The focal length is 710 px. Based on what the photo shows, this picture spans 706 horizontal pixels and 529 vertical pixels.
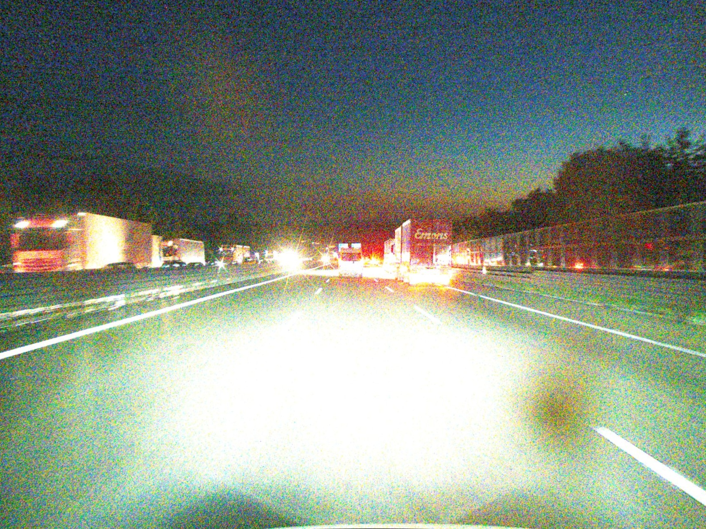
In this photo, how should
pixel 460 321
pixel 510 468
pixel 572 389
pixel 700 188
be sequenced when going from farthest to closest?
pixel 700 188, pixel 460 321, pixel 572 389, pixel 510 468

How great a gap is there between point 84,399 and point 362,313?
13.5 m

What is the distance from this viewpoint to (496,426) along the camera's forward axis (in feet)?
22.0

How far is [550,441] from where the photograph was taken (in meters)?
6.16

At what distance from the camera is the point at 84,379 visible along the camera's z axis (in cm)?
909

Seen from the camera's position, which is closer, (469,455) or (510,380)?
(469,455)

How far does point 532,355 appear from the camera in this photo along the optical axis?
470 inches

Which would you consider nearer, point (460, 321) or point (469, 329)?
point (469, 329)

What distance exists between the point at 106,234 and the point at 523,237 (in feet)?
89.3

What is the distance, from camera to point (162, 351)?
39.2 feet

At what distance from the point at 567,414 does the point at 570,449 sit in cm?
148

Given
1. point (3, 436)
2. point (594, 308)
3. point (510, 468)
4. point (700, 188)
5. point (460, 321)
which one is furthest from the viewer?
point (594, 308)

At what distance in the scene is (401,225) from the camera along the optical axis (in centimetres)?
5095

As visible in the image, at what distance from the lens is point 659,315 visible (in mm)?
21672

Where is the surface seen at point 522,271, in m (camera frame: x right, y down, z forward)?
(11.18, 0.45, 46.62)

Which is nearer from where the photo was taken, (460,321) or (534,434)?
(534,434)

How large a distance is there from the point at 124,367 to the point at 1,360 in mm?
1988

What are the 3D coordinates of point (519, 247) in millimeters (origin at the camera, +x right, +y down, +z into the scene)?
(11368, -1129, 48439)

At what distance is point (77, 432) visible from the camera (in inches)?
250

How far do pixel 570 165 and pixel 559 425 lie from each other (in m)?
49.9

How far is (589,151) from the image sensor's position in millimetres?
56115

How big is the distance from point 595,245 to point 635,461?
2947 cm

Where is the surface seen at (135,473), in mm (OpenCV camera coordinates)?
(-1561, 1431, 5159)
